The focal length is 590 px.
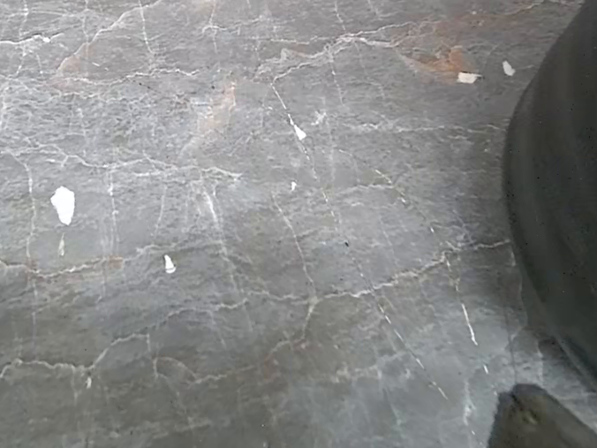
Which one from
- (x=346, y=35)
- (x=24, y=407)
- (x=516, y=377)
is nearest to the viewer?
(x=24, y=407)

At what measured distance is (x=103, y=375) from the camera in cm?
14.8

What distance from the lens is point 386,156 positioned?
18.3cm

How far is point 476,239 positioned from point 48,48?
0.142 meters

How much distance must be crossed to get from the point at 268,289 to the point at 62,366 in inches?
2.16

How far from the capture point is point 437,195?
0.589ft

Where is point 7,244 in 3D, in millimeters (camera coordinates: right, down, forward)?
(-80, 5, 156)

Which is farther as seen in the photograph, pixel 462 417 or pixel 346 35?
pixel 346 35

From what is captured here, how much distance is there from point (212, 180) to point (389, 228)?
0.051 meters

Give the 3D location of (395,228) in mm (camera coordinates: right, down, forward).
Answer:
(25, 0, 174)

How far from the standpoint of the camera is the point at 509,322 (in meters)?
0.168

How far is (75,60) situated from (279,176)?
76 millimetres

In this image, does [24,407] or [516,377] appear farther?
[516,377]

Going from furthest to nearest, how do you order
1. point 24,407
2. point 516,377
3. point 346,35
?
point 346,35
point 516,377
point 24,407

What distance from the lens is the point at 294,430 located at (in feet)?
0.494

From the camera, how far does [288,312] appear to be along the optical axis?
0.527 feet

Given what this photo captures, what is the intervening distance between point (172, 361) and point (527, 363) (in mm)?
87

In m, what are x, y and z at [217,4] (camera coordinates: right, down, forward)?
(-0.028, -0.072, 0.198)

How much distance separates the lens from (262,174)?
0.175 meters

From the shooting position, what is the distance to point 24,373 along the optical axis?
0.477ft

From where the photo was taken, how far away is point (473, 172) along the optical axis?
184 millimetres

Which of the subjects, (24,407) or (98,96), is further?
(98,96)

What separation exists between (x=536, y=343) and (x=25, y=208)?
13.8 cm
